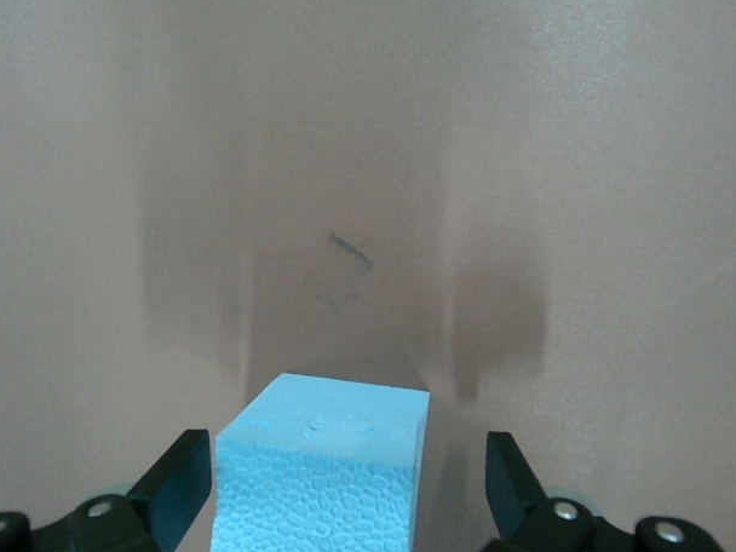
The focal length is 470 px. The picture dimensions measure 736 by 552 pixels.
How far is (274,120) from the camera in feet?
0.592

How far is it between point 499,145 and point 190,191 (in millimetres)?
121

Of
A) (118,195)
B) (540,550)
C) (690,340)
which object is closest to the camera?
(540,550)

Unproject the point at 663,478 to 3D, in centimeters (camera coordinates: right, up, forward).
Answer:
(10.9, -7.5, 16.9)

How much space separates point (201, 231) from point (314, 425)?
93 millimetres

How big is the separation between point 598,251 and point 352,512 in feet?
0.394

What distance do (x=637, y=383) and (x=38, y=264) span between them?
24.7 centimetres

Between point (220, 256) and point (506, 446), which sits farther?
point (220, 256)

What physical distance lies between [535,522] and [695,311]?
0.359 feet

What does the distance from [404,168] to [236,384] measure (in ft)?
0.361

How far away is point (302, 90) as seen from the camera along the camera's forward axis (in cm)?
17.8

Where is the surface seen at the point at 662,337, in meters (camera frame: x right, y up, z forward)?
(0.106, -0.022, 0.165)

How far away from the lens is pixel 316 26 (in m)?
0.174

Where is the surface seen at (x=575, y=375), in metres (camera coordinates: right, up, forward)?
(0.077, -0.037, 0.171)

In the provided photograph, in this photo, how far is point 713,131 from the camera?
0.156 metres

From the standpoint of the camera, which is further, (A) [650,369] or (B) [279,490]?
(A) [650,369]

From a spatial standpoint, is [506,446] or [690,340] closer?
[506,446]

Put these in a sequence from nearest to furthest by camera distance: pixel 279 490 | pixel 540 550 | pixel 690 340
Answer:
pixel 540 550, pixel 279 490, pixel 690 340

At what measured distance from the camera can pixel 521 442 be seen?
17.7 centimetres

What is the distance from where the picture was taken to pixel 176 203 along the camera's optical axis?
0.190 m

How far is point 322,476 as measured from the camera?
12.7cm

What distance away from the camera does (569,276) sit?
168 millimetres

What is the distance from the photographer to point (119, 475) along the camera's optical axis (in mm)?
208
